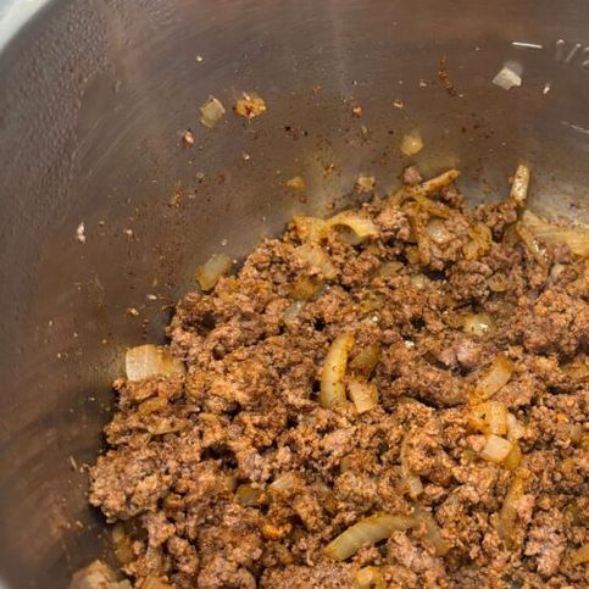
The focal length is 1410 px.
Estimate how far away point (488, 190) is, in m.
0.472
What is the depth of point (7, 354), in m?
0.350
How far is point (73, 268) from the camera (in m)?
0.380
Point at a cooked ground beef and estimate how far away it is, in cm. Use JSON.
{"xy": [453, 492], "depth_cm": 39.9}
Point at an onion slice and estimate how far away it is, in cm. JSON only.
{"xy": [367, 534], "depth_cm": 39.0}
